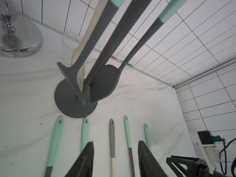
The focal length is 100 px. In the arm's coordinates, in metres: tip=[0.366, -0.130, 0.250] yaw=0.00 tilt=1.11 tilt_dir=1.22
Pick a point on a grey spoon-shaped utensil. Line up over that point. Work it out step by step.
Grey spoon-shaped utensil: at (104, 82)
Where the gripper would land: (64, 149)
Gap right in the picture ≈ 0.031 m
Gap up in the picture ≈ 0.125 m
Picture right, in the arm's axes = (cos(yaw), sin(yaw)) = (cos(0.00), sin(0.00)) = (1.000, 0.000)
Picture up, in the arm's axes = (-sin(yaw), cos(yaw)) = (0.000, 1.000)
Move = gap right × picture right + gap up × picture up = 0.031 × (1.000, 0.000) + 0.125 × (0.000, 1.000) = (0.031, 0.125) m
Goal = tip + move = (0.366, -0.130) + (0.031, 0.125) = (0.397, -0.005) m
Length of the move = √(0.031² + 0.125²) = 0.129 m
Lined up to begin with (within 0.02 m)? 0.129 ≥ 0.02, so no
